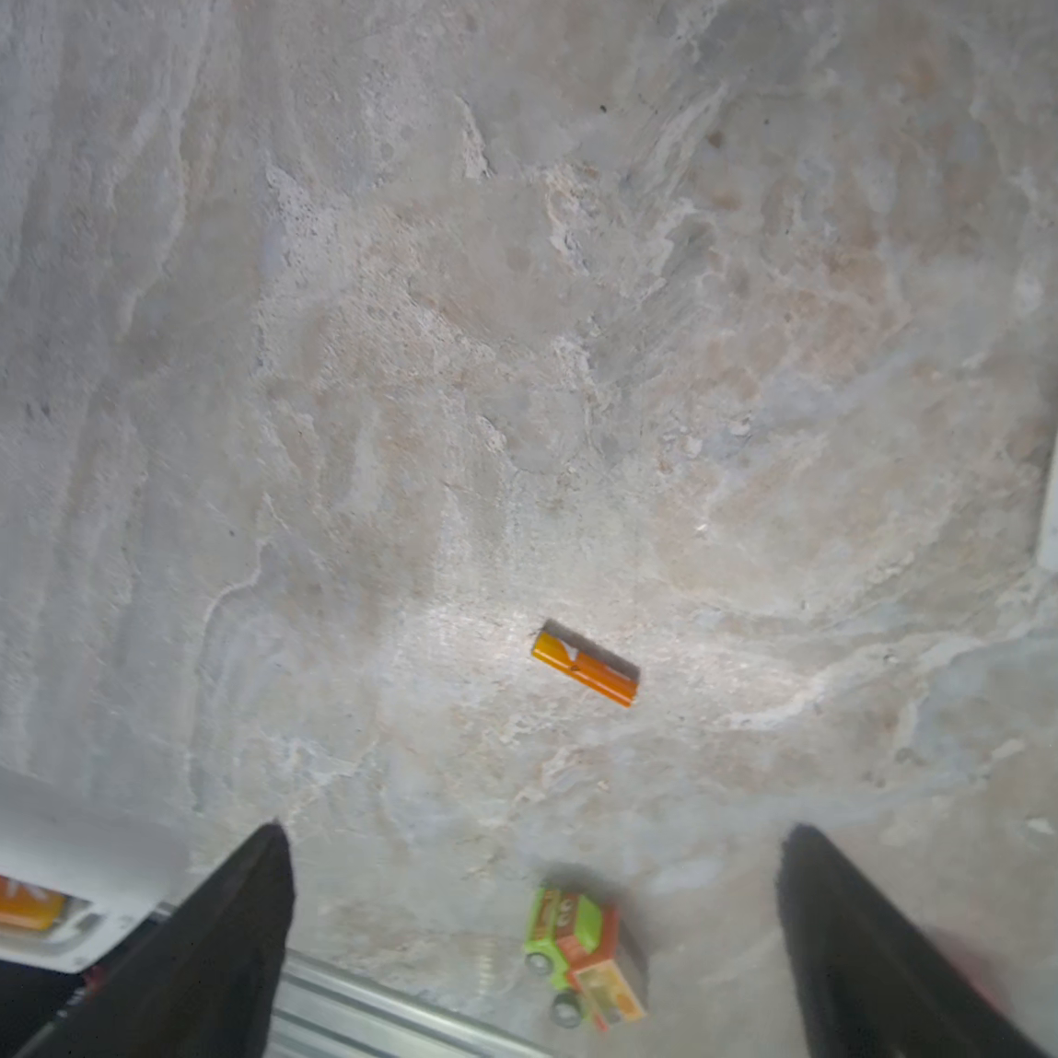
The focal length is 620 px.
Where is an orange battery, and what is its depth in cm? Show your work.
Location: (555, 653)
Edge pixels: (536, 640), (636, 696)
Size in pixels = √((636 − 536)² + (696 − 640)²) = 115 px
Physical size ≈ 4.3 cm
Depth = focal length × physical size / size in pixels = 620 × 4.3 / 115 = 23.2 cm
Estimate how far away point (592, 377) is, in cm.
22.0
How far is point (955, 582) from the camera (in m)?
0.203
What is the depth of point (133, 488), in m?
0.294
